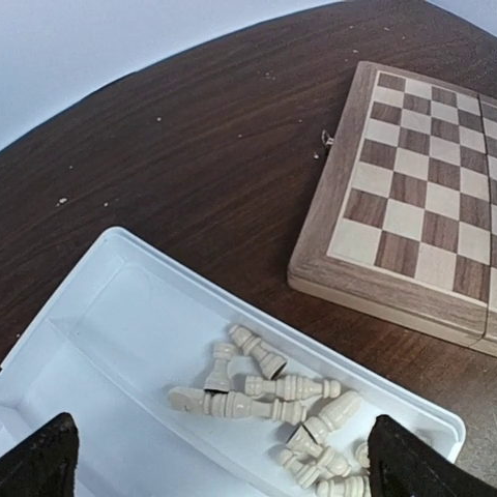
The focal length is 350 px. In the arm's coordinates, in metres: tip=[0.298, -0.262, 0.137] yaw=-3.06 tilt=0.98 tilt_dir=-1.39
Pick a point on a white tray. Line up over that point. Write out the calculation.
White tray: at (129, 326)
Going straight down, the gripper lands at: (250, 445)
Offset right in the image ≈ -0.087 m
Offset up in the image ≈ 0.082 m
Image right, in the arm's axes = (cos(yaw), sin(yaw)) = (cos(-3.06), sin(-3.06)) = (-0.997, -0.082)
Image up, in the arm's axes = (-sin(yaw), cos(yaw)) = (0.082, -0.997)
Move = offset right × image right + offset up × image up = -0.087 × (-0.997, -0.082) + 0.082 × (0.082, -0.997) = (0.093, -0.075) m
Target = tip + move = (0.298, -0.262) + (0.093, -0.075) = (0.391, -0.337) m
Length of the move = √(0.093² + (-0.075)²) = 0.119 m
Lined up before the move (within 0.02 m)? 0.119 ≥ 0.02, so no
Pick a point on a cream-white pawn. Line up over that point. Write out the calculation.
Cream-white pawn: at (271, 362)
Going straight down, the gripper lands at: (250, 445)
Offset right in the image ≈ 0.015 m
Offset up in the image ≈ 0.050 m
Image right, in the arm's axes = (cos(yaw), sin(yaw)) = (cos(-3.06), sin(-3.06)) = (-0.997, -0.082)
Image up, in the arm's axes = (-sin(yaw), cos(yaw)) = (0.082, -0.997)
Move = offset right × image right + offset up × image up = 0.015 × (-0.997, -0.082) + 0.050 × (0.082, -0.997) = (-0.011, -0.051) m
Target = tip + move = (0.298, -0.262) + (-0.011, -0.051) = (0.287, -0.313) m
Length of the move = √((-0.011)² + (-0.051)²) = 0.052 m
Lined up before the move (within 0.02 m)? 0.052 ≥ 0.02, so no
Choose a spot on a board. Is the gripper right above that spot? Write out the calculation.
Board: at (426, 207)
Going straight down, the gripper lands at: (250, 445)
Offset right in the image ≈ 0.141 m
Offset up in the image ≈ 0.153 m
Image right, in the arm's axes = (cos(yaw), sin(yaw)) = (cos(-3.06), sin(-3.06)) = (-0.997, -0.082)
Image up, in the arm's axes = (-sin(yaw), cos(yaw)) = (0.082, -0.997)
Move = offset right × image right + offset up × image up = 0.141 × (-0.997, -0.082) + 0.153 × (0.082, -0.997) = (-0.128, -0.164) m
Target = tip + move = (0.298, -0.262) + (-0.128, -0.164) = (0.170, -0.426) m
Length of the move = √((-0.128)² + (-0.164)²) = 0.208 m
Lined up (within 0.02 m)? 0.208 ≥ 0.02, so no
